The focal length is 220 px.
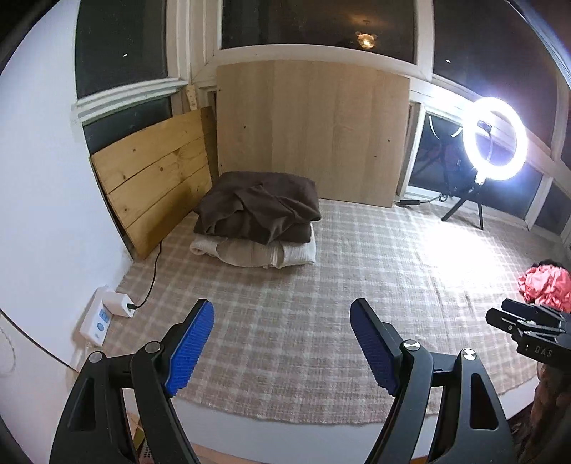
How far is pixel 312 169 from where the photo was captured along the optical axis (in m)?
0.614

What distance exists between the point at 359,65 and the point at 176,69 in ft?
1.789

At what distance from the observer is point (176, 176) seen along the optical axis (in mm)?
532

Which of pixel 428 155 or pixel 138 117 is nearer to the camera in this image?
pixel 138 117

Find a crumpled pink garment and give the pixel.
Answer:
[544, 284]

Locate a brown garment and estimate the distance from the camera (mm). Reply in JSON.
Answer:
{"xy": [259, 211], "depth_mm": 434}

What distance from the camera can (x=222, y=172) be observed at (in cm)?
66.4

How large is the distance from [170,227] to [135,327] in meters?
0.291

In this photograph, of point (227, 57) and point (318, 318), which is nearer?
point (318, 318)

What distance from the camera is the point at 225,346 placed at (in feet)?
1.043

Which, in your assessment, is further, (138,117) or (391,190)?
(391,190)

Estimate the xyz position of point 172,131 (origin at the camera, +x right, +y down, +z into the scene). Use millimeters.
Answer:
(-299, -295, 482)

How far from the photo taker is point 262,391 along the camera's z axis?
26.5 cm

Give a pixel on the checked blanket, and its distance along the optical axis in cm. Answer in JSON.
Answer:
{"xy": [321, 303], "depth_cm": 38.3}

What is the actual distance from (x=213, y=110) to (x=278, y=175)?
0.377m

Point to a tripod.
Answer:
(494, 139)

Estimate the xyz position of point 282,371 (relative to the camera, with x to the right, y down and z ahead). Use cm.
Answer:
(-0.1, 19.9, 28.9)

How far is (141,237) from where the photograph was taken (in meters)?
0.441

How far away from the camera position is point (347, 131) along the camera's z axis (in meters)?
0.538

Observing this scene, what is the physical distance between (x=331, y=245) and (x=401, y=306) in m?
0.213

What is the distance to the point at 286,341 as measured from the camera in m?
0.328
